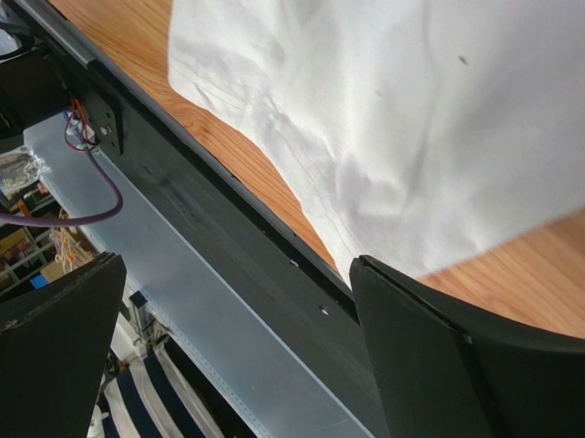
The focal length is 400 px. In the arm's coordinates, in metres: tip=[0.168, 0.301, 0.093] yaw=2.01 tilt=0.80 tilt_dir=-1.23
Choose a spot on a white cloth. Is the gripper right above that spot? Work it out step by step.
White cloth: at (433, 107)
Going straight down, the gripper lands at: (361, 159)
Offset right in the image ≈ 0.023 m
Offset up in the image ≈ 0.039 m
Image right, in the arm's axes = (cos(yaw), sin(yaw)) = (cos(2.01), sin(2.01)) = (-0.425, 0.905)
Image up, in the arm's axes = (-sin(yaw), cos(yaw)) = (-0.905, -0.425)
Move = offset right × image right + offset up × image up = 0.023 × (-0.425, 0.905) + 0.039 × (-0.905, -0.425) = (-0.045, 0.004) m
New position = tip + move = (0.168, 0.301) + (-0.045, 0.004) = (0.123, 0.305) m
Length of the move = √((-0.045)² + 0.004²) = 0.045 m
Lined up (within 0.02 m)? 0.045 ≥ 0.02, so no
